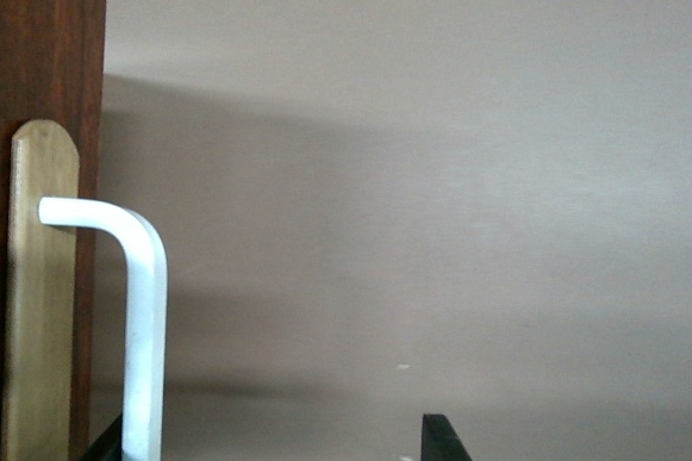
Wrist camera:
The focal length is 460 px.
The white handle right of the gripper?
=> nope
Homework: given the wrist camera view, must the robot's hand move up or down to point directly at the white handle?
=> up
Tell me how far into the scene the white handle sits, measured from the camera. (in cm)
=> 12.5
